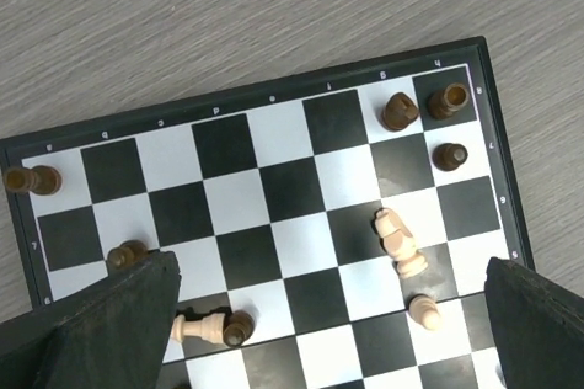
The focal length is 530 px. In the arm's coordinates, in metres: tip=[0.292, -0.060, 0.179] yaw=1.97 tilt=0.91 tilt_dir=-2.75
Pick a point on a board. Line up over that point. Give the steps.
Board: at (242, 176)
Going straight down, the gripper lands at: (329, 241)
Offset right in the picture ≈ -0.048 m
Offset up in the picture ≈ 0.036 m
Picture right, in the arm's axes = (cos(yaw), sin(yaw)) = (cos(1.97), sin(1.97)) = (-0.389, 0.921)
Picture up, in the arm's axes = (-sin(yaw), cos(yaw)) = (-0.921, -0.389)
Move = offset right · picture right + offset up · picture up = -0.048 · (-0.389, 0.921) + 0.036 · (-0.921, -0.389) = (-0.014, -0.058) m
New position = tip + move = (0.292, -0.060) + (-0.014, -0.058) = (0.278, -0.118) m
Length of the move = √((-0.014)² + (-0.058)²) = 0.060 m
Lined up before moving (within 0.02 m)? 0.060 ≥ 0.02, so no
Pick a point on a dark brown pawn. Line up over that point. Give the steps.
Dark brown pawn: at (37, 180)
Going straight down, the gripper lands at: (329, 241)
Offset right in the picture ≈ -0.151 m
Offset up in the picture ≈ 0.032 m
Picture right, in the arm's axes = (cos(yaw), sin(yaw)) = (cos(1.97), sin(1.97)) = (-0.389, 0.921)
Picture up, in the arm's axes = (-sin(yaw), cos(yaw)) = (-0.921, -0.389)
Move = offset right · picture right + offset up · picture up = -0.151 · (-0.389, 0.921) + 0.032 · (-0.921, -0.389) = (0.029, -0.152) m
New position = tip + move = (0.292, -0.060) + (0.029, -0.152) = (0.321, -0.212) m
Length of the move = √(0.029² + (-0.152)²) = 0.155 m
Lined up before moving (within 0.02 m)? 0.155 ≥ 0.02, so no
